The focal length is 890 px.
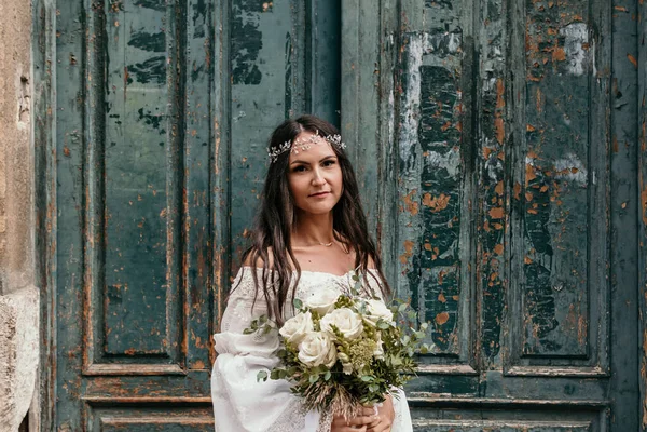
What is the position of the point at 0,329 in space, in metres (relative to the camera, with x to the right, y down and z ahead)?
(-1.19, 0.42, 3.28)

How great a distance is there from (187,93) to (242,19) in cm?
40

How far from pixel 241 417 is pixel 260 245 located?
0.62m

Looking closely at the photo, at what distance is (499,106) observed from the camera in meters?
3.84

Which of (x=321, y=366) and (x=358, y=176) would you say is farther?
(x=358, y=176)

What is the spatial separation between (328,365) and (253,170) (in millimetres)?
1251

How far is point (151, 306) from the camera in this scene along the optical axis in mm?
3809

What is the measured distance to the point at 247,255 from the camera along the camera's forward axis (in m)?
3.33

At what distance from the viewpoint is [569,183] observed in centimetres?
383

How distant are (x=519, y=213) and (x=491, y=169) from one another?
0.23 metres

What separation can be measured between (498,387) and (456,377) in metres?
0.19

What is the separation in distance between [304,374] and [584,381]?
1.55 m

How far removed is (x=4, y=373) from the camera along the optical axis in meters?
3.30

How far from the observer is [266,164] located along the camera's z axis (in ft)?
12.6

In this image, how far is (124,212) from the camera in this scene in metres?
3.81

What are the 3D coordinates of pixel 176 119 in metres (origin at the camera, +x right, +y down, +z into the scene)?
(-0.63, -0.42, 3.84)

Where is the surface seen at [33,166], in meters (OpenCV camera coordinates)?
(-1.21, -0.20, 3.72)

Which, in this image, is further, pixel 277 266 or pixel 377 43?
pixel 377 43

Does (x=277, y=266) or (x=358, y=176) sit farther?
(x=358, y=176)

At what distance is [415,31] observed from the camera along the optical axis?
385 centimetres

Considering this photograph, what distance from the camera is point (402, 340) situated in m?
2.95
